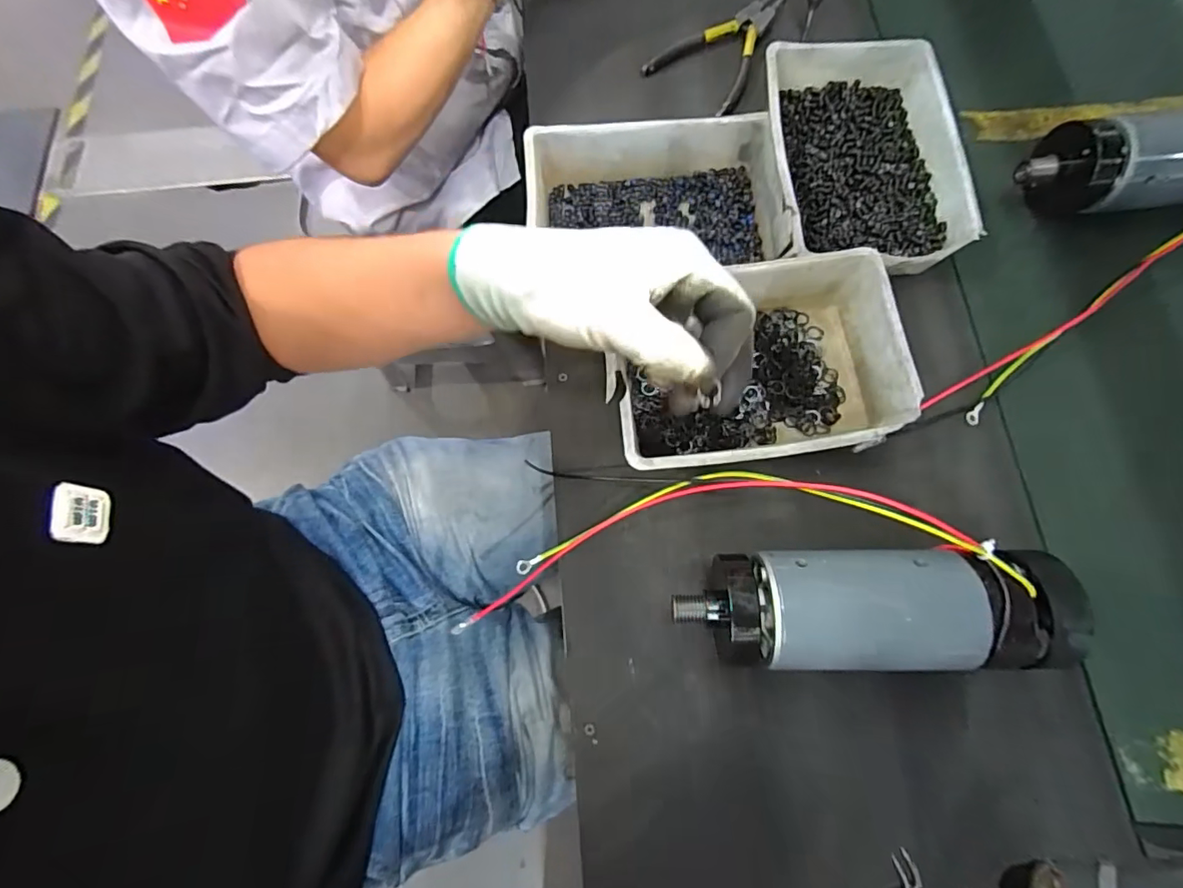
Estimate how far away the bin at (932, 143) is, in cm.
43.7
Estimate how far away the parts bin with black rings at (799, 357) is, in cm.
39.1
